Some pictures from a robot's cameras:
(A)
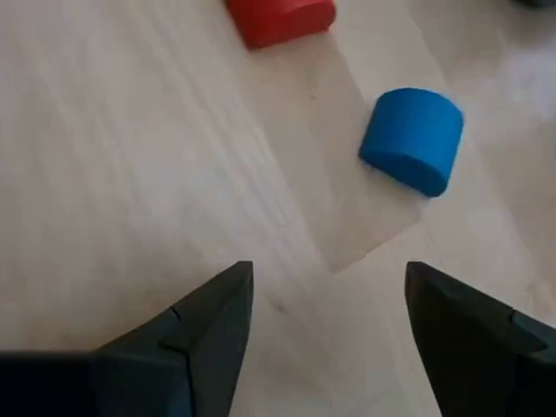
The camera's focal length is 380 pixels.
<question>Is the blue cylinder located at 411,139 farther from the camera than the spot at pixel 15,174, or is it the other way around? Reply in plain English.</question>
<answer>The blue cylinder located at 411,139 is more distant.</answer>
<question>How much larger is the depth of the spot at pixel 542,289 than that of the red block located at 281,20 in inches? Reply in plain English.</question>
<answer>by 1.3 in</answer>
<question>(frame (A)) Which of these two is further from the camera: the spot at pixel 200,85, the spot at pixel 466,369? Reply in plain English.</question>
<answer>The spot at pixel 200,85 sits farther back.</answer>
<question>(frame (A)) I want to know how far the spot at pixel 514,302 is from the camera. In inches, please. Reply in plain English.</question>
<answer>Roughly 6.2 in.</answer>
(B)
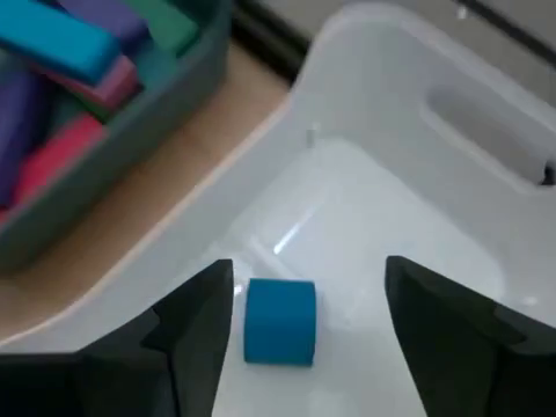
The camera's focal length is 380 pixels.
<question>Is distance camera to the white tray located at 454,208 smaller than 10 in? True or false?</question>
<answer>true</answer>
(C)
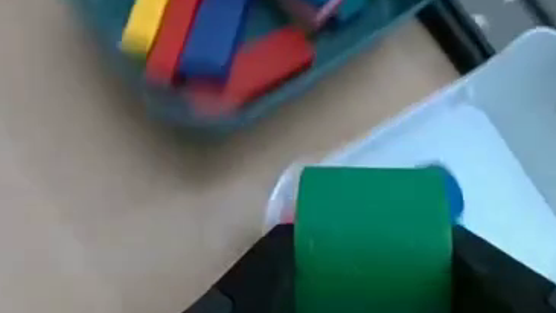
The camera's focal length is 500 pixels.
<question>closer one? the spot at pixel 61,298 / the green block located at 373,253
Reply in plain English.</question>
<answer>I'd say the green block located at 373,253.</answer>
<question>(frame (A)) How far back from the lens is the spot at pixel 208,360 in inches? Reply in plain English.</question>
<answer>The depth is 2.7 in.</answer>
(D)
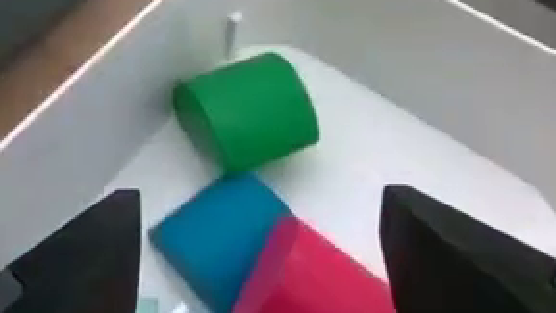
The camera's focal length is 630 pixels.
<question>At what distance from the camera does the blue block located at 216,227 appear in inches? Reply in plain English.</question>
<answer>I'd say 6.5 in.</answer>
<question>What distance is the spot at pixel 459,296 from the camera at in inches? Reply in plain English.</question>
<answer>Its depth is about 3.2 in.</answer>
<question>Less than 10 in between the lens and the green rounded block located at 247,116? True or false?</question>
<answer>true</answer>
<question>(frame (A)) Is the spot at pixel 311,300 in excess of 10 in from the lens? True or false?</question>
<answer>false</answer>
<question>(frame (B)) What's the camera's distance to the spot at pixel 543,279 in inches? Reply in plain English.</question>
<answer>I'd say 6.1 in.</answer>
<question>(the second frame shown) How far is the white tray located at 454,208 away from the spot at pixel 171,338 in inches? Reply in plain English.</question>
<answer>Close to 6.1 in.</answer>
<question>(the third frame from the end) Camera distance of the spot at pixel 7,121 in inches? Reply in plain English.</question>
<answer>6.8 in from the camera.</answer>
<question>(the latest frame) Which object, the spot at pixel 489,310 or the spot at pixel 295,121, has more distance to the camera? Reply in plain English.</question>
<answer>The spot at pixel 295,121 is the farther one.</answer>
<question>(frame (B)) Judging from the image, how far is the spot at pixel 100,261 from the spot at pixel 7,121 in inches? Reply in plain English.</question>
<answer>I get 3.1 in.</answer>
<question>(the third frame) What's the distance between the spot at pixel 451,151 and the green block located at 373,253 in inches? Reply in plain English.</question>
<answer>My estimate is 9.2 in.</answer>
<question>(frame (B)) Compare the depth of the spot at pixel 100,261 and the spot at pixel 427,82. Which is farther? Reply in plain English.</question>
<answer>The spot at pixel 100,261 is more distant.</answer>
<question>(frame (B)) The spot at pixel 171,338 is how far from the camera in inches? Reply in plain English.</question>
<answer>2.4 in or so.</answer>
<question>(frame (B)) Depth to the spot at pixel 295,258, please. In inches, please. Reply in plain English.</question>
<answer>Somewhere near 7.2 in.</answer>
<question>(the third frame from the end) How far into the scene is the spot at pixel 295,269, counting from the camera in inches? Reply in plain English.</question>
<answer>The spot at pixel 295,269 sits about 7.1 in away.</answer>
